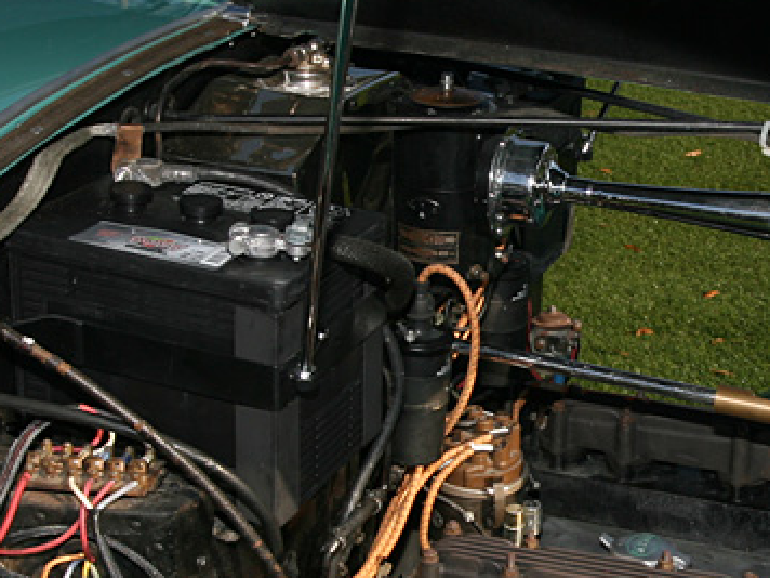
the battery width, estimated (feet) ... 0.7
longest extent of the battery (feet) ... 1.0
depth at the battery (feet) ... 4.8
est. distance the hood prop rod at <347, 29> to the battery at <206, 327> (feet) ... 0.8
